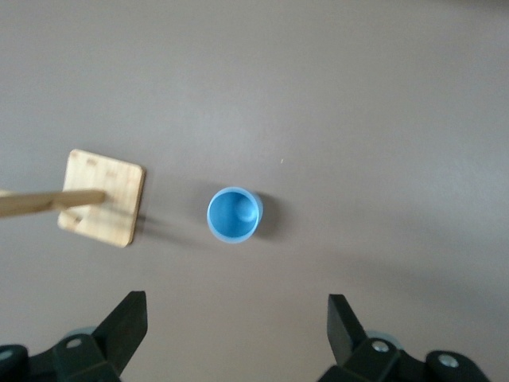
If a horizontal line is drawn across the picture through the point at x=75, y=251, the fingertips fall below it.
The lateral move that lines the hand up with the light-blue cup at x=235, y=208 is 3 centimeters left.
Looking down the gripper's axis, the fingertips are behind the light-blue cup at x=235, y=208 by 39 centimeters.
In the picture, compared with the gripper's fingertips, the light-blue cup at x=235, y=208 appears higher.
